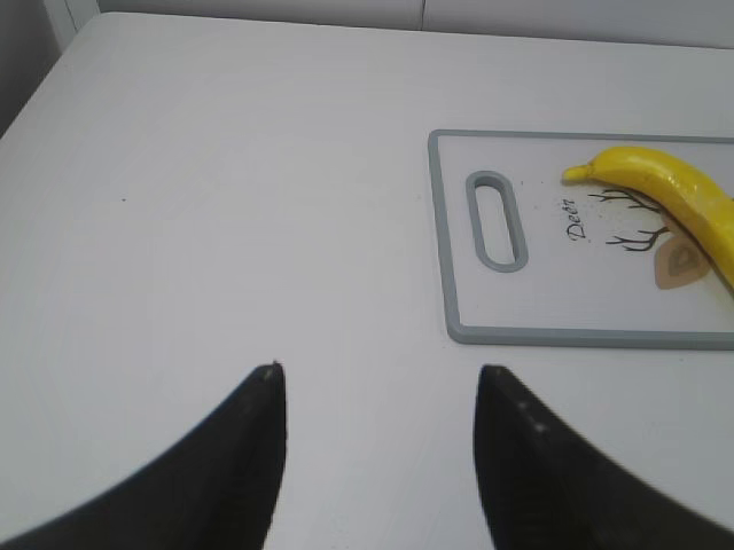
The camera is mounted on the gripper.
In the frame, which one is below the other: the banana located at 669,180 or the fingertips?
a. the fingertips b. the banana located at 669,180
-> a. the fingertips
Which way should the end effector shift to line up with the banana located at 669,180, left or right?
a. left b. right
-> b. right
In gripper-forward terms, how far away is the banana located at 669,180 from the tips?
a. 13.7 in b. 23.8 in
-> a. 13.7 in
